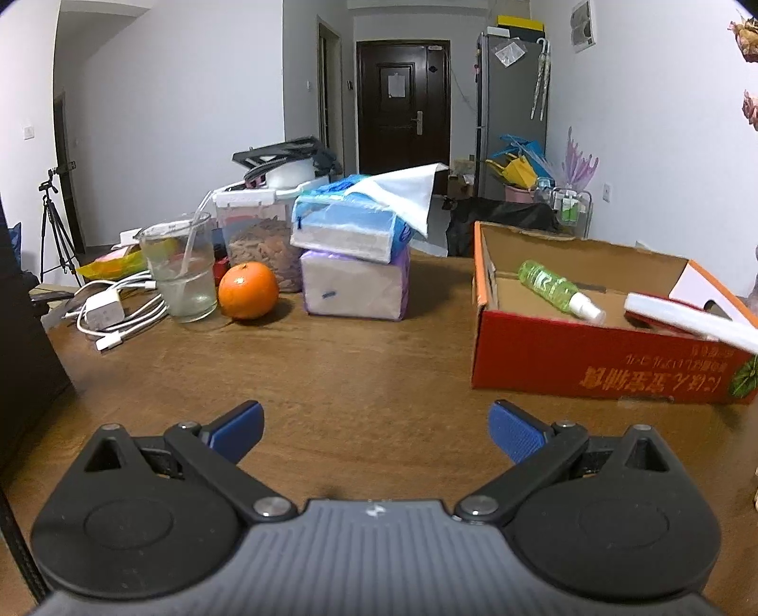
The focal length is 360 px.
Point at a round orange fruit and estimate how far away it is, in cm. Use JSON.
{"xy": [249, 290], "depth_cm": 32.7}
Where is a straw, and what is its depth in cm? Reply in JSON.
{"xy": [190, 238], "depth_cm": 31.9}
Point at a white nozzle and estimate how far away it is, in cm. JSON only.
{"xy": [587, 308], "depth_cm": 32.0}
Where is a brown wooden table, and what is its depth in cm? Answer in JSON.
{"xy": [356, 370], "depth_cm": 28.0}
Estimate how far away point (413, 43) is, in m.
3.364
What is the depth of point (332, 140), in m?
3.449
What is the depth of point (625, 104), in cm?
110.0
